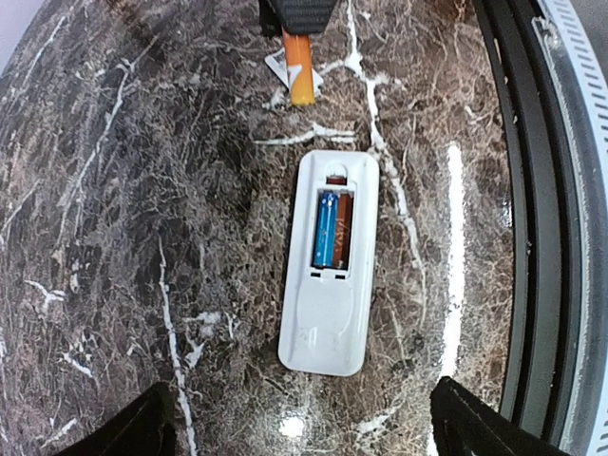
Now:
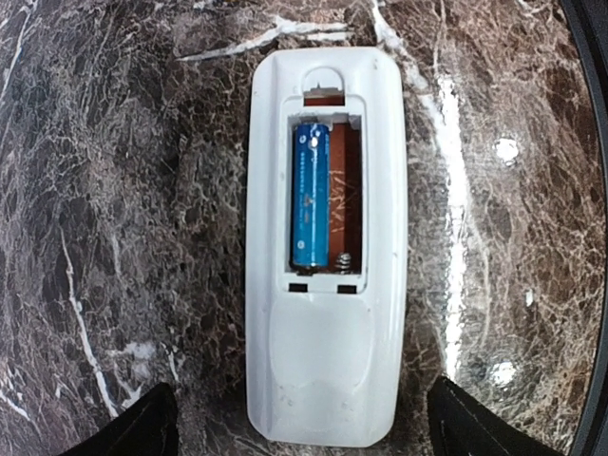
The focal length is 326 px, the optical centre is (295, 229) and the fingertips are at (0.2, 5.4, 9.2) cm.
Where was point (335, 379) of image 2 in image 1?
[331, 325]
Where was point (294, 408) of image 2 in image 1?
[307, 341]
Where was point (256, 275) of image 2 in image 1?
[293, 268]
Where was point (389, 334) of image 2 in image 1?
[360, 304]
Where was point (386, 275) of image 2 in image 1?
[360, 272]
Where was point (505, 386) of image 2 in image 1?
[438, 355]
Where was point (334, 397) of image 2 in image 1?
[329, 336]
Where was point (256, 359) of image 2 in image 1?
[288, 314]
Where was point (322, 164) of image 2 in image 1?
[333, 215]
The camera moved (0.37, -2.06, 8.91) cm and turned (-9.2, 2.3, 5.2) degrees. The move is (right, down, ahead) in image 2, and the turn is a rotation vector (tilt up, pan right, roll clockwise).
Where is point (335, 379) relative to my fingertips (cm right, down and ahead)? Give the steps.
In image 1: (331, 325)
Lens distortion: noticeable, but triangulation still works here
With the camera's turn undone = (331, 325) rotated by (9.2, -2.3, -5.2) degrees = (323, 267)
Shift in y = 267 - 379 = -112 px
Pixels from centre = 267 - 229 = 38 px
Depth = (focal length * move down - pixels from centre * move ahead) / shift = (326 * (-2.06) - 38 * 8.91) / (-112) = (-671.56 - 338.58) / (-112) = -1010.14 / (-112) = 9.0 cm
Right of the camera ≈ 1.2 cm
Down from the camera ≈ 4.5 cm
Offset = (right, down, depth) - fingertips = (1.2, 4.5, 9.0) - (0.2, 5.4, 9.2) = (1.0, -0.9, -0.2) cm
Is that point where the fingertips would close? yes
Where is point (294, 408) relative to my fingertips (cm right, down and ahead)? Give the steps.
In image 1: (307, 341)
Lens distortion: too large to triangulate
Depth by eye ≈ 8.9 cm
Right of the camera ≈ -0.1 cm
Down from the camera ≈ 5.4 cm
Offset = (right, down, depth) - fingertips = (-0.1, 5.4, 8.9) - (0.2, 5.4, 9.2) = (-0.3, 0.0, -0.3) cm
Is that point where the fingertips would close? yes
